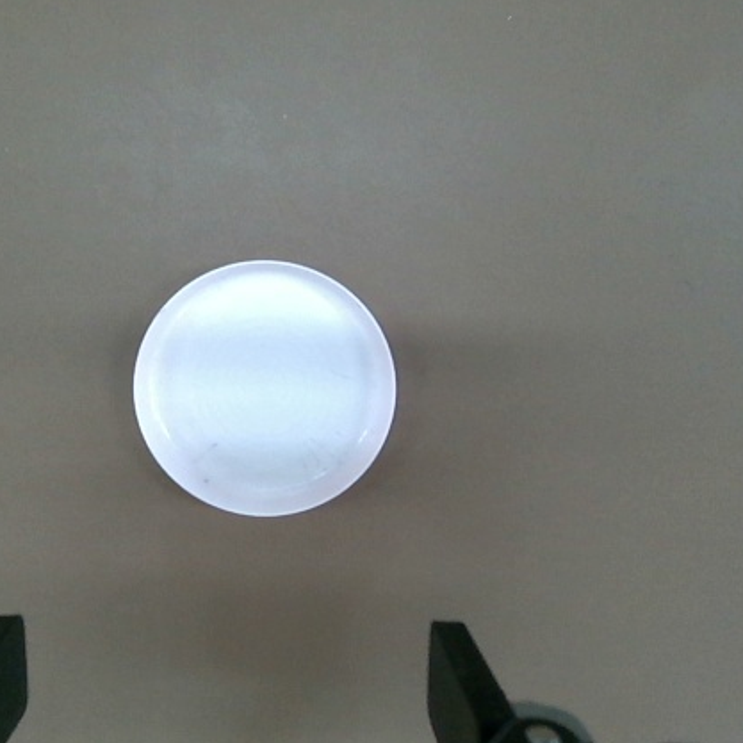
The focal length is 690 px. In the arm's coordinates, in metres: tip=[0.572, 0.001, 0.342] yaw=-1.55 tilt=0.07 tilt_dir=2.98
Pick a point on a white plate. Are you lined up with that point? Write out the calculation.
White plate: pixel (264, 387)
Going straight down, the gripper lands at: (265, 380)
Gap right in the picture ≈ -0.001 m
Gap up in the picture ≈ -0.006 m
Picture right, in the arm's axes = (cos(yaw), sin(yaw)) = (cos(-1.55), sin(-1.55)) = (0.021, -1.000)
Picture up, in the arm's axes = (-sin(yaw), cos(yaw)) = (1.000, 0.021)
Move = gap right · picture right + gap up · picture up = -0.001 · (0.021, -1.000) + (-0.006) · (1.000, 0.021) = (-0.006, 0.001) m
Target = tip + move = (0.572, 0.001) + (-0.006, 0.001) = (0.566, 0.002) m
Distance to move = √((-0.006)² + 0.001²) = 0.006 m
Lined up (within 0.02 m)? 0.006 < 0.02, so yes
